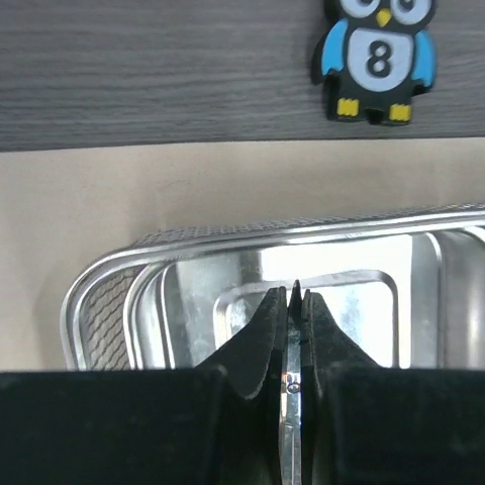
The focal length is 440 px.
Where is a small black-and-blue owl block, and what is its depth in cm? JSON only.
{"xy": [375, 60], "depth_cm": 19.1}
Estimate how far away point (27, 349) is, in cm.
20.7
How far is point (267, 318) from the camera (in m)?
0.11
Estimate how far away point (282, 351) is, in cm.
9.1
